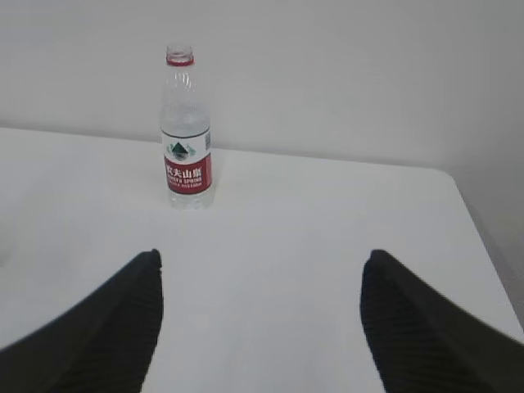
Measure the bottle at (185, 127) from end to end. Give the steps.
Physical size ~ 21.7 cm
Edges: (181, 45), (189, 208)
Apparent size = sqrt((189 - 181)**2 + (208 - 45)**2) = 163 px
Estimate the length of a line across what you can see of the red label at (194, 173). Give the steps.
Physical size ~ 5.9 cm
Edges: (167, 175), (211, 173)
Apparent size = sqrt((211 - 167)**2 + (175 - 173)**2) = 44 px
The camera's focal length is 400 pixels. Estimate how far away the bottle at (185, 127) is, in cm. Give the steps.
Depth = focal length * physical size / apparent size = 400 * 21.7 / 163 = 53.3 cm
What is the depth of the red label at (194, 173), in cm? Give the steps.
Depth = focal length * physical size / apparent size = 400 * 5.9 / 44 = 53.6 cm
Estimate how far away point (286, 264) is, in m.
0.504
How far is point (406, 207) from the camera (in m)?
0.605
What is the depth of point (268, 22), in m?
0.589
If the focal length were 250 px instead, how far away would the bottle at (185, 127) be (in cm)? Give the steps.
Depth = focal length * physical size / apparent size = 250 * 21.7 / 163 = 33.3 cm
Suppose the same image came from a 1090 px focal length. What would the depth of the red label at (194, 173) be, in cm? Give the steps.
Depth = focal length * physical size / apparent size = 1090 * 5.9 / 44 = 146.2 cm
